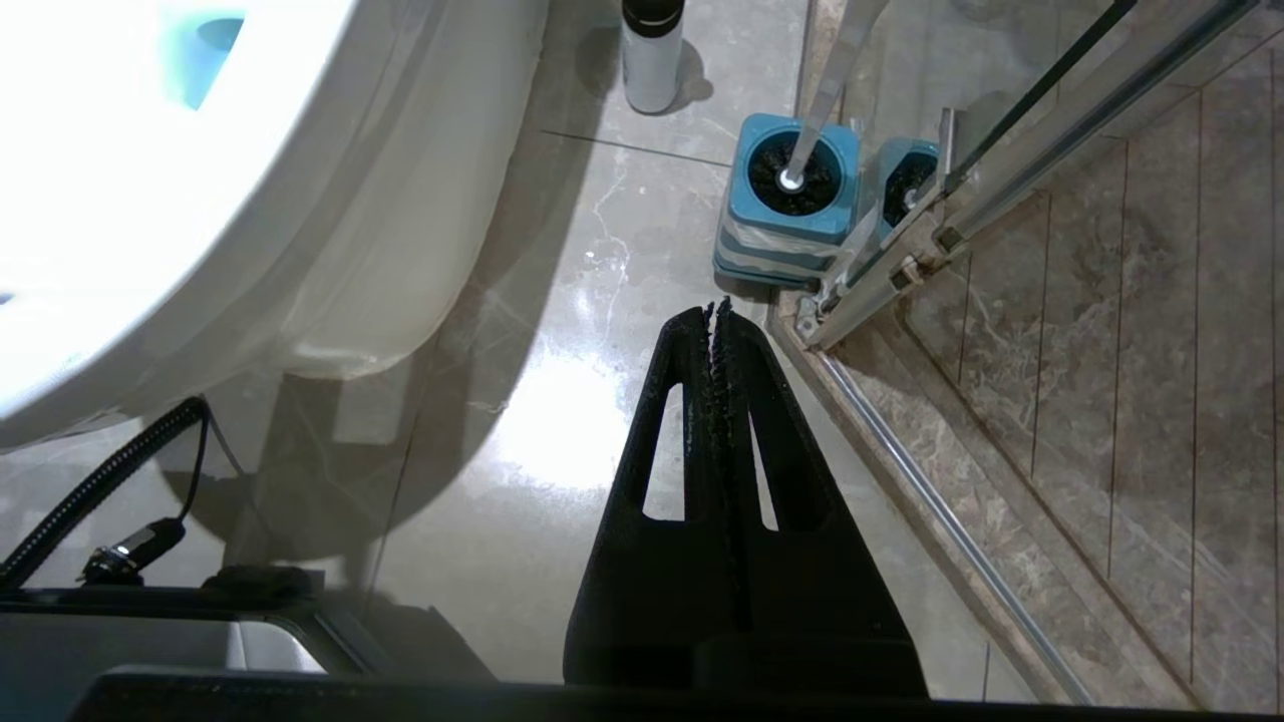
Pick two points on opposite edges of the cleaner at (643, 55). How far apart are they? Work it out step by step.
Physical span ≈ 5.7 cm
Edges: (622, 55), (679, 57)
Span in the image = √((679 − 622)² + (57 − 55)²) = 57 px
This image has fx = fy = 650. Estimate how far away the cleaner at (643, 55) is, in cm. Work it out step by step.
Depth = focal length × physical span / span in the image = 650 × 5.7 / 57 = 65.0 cm
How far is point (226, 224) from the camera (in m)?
0.278
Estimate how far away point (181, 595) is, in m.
0.412
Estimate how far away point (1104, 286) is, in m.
0.674
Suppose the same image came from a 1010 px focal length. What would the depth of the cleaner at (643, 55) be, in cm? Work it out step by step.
Depth = focal length × physical span / span in the image = 1010 × 5.7 / 57 = 101.0 cm
